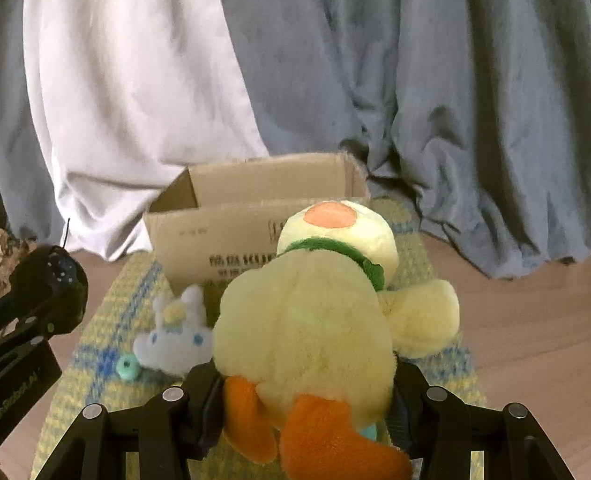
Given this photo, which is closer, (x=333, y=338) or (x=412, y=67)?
(x=333, y=338)

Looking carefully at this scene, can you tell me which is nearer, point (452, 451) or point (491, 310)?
point (452, 451)

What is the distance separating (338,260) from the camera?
0.329ft

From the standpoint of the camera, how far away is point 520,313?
0.984 feet

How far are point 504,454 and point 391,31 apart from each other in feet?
1.868

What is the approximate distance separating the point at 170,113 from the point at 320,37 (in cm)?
26.8

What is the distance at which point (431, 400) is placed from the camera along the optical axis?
6.6 centimetres

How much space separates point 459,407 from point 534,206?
0.403m

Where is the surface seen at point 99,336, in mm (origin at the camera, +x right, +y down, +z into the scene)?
(-286, 132, 330)

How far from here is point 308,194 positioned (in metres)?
0.407

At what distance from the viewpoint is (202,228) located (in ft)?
0.901

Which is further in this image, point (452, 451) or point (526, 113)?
point (526, 113)

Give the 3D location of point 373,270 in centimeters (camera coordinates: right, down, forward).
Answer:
(3.1, 1.2, 11.3)

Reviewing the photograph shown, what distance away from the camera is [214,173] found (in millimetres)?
393

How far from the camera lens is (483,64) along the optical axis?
33.9cm

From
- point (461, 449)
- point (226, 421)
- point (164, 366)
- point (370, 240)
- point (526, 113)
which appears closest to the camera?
point (461, 449)

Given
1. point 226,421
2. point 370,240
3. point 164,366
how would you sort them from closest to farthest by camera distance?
point 226,421
point 370,240
point 164,366

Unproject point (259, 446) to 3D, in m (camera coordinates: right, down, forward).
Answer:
(-0.011, 0.062, 0.070)

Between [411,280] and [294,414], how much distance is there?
342mm

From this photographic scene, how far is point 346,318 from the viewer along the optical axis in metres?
0.084

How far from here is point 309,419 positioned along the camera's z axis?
0.217ft

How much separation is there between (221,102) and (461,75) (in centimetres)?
42.3

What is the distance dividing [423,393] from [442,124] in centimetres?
44.6
